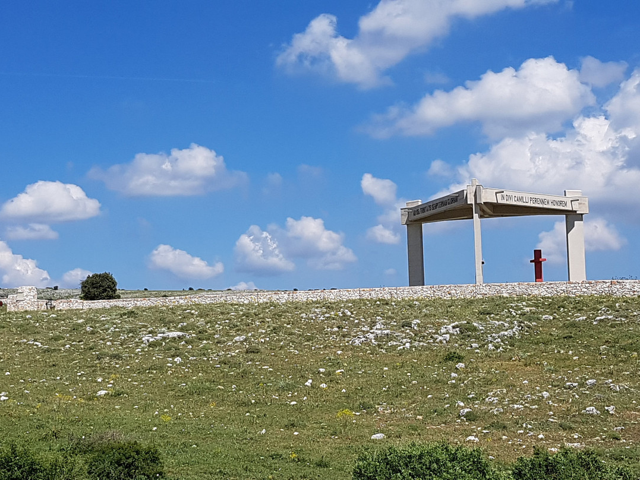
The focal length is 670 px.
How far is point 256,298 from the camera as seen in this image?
42592mm

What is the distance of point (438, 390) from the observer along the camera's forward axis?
21.8m

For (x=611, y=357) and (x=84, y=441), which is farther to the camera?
(x=611, y=357)

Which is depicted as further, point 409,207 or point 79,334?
point 409,207

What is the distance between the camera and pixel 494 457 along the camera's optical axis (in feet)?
48.3

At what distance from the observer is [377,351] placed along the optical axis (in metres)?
28.1

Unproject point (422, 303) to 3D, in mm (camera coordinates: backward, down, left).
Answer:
(-37190, 3554, -5683)

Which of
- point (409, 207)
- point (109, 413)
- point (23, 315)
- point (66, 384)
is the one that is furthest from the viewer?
point (409, 207)

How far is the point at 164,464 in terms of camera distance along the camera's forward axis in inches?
558

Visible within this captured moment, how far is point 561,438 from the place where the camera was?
1638cm

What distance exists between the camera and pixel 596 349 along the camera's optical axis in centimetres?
2560

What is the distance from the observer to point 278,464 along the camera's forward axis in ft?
47.4

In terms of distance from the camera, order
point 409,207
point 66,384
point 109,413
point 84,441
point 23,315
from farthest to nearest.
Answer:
point 409,207 > point 23,315 > point 66,384 > point 109,413 > point 84,441

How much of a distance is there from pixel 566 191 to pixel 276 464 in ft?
124

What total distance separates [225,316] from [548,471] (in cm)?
2721

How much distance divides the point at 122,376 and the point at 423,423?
12098mm

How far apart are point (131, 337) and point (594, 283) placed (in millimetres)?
25395

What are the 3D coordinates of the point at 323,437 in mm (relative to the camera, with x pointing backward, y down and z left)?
(-17109, 5056, -91)

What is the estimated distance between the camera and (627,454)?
14.7 meters

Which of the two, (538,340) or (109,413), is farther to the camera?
(538,340)

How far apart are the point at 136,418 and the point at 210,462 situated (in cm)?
509

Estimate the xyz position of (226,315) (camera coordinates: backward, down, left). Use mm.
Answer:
(-36685, 4126, 5150)

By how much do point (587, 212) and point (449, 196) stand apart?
33.0 ft
